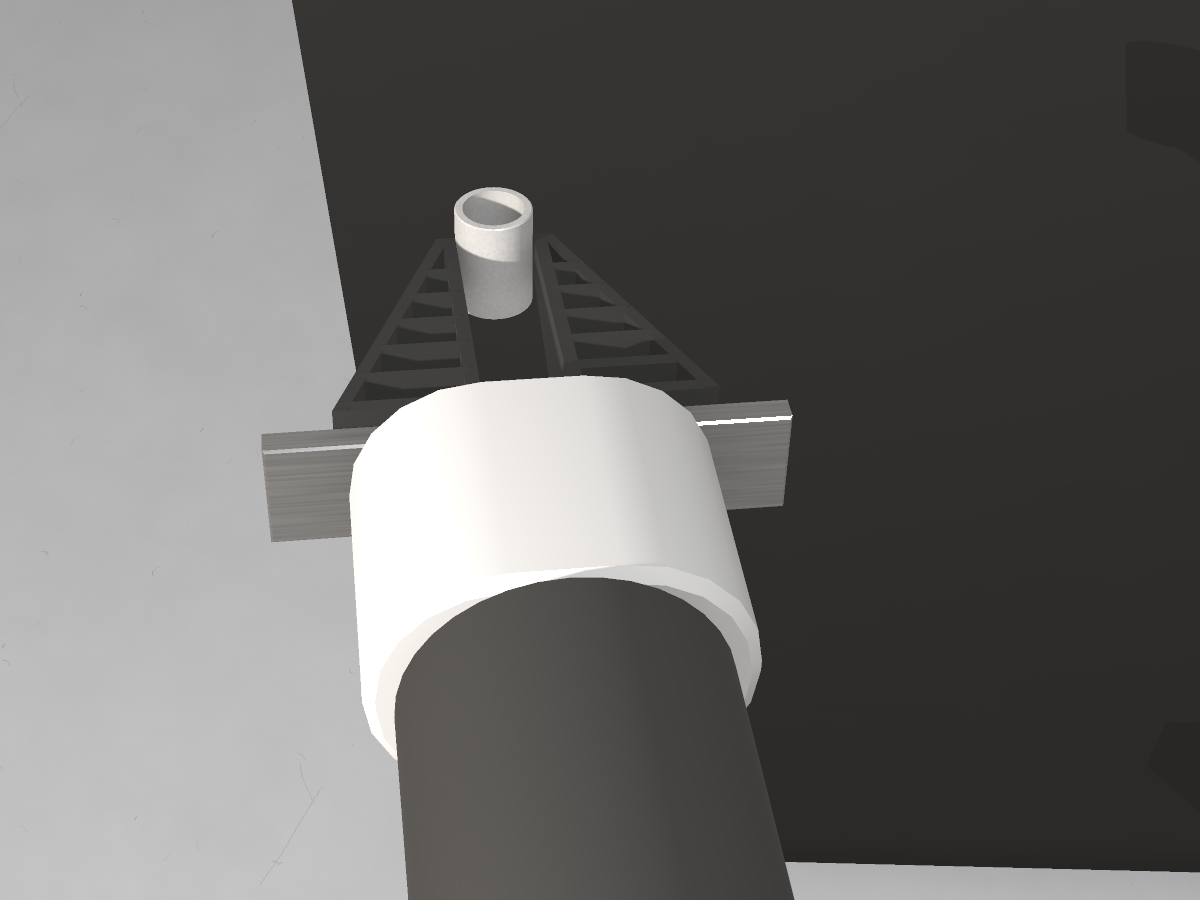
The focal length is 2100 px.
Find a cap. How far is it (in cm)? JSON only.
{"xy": [495, 251], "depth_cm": 45.7}
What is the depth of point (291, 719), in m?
1.302
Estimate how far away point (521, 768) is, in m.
0.316
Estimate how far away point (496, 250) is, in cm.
45.7
